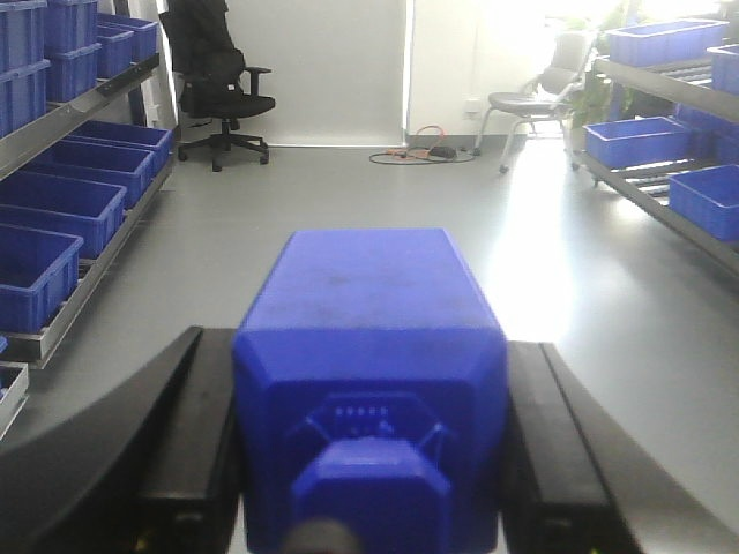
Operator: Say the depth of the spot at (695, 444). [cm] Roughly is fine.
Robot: 153cm.
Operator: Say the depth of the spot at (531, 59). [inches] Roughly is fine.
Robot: 153in from the camera.
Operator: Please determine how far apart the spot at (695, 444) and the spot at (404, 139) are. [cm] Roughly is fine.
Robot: Best guess: 297cm.
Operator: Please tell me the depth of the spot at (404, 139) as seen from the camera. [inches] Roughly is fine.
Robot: Roughly 163in.
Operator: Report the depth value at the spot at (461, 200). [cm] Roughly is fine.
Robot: Roughly 318cm from the viewpoint.
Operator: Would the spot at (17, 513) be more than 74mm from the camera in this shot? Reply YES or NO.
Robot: NO.
